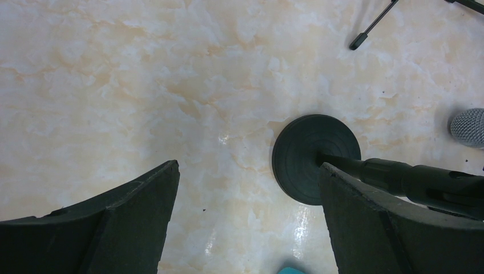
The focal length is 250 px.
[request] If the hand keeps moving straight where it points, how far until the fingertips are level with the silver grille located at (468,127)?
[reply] 12.1 cm
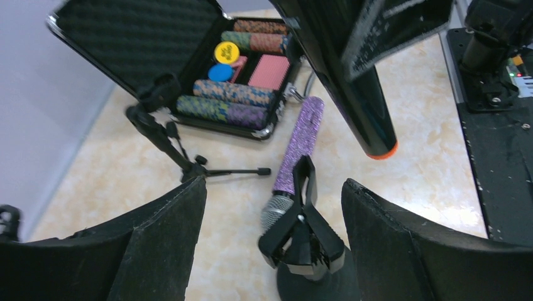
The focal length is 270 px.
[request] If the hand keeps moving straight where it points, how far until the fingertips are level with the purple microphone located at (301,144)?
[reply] 19.8 cm
